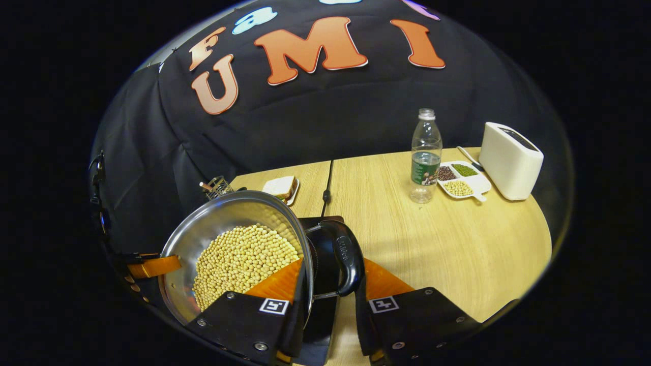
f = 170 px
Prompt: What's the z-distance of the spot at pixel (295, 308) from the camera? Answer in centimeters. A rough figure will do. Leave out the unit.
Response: 7

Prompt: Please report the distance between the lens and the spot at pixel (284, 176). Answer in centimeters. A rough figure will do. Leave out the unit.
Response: 56

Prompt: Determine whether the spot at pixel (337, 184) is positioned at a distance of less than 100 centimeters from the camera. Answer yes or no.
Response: yes

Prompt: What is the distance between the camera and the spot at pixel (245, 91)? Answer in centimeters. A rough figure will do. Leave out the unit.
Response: 45

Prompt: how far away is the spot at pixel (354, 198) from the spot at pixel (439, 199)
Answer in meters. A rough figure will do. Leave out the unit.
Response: 0.21

